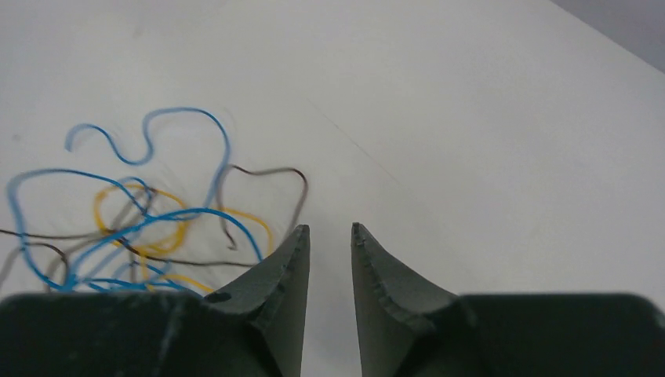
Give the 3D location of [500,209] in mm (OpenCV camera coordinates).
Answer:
(118, 12, 238)

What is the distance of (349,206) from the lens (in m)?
0.232

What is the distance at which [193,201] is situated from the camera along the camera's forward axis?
0.226 m

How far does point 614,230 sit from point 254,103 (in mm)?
277

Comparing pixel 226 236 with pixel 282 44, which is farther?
pixel 282 44

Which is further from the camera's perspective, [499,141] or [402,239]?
[499,141]

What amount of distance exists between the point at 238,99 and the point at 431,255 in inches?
7.18

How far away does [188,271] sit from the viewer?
0.209 meters

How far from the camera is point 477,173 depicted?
24.8 cm

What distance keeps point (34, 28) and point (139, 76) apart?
104 mm

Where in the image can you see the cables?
[141, 228]

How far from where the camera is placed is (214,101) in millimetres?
259

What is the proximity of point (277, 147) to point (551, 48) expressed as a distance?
0.263 metres

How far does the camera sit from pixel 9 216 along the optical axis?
0.216m

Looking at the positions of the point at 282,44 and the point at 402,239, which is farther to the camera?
the point at 282,44

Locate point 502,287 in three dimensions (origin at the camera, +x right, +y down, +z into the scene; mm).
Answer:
(109, 61, 217)

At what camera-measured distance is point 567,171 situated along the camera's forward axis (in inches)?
9.96

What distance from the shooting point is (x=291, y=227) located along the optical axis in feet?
0.734
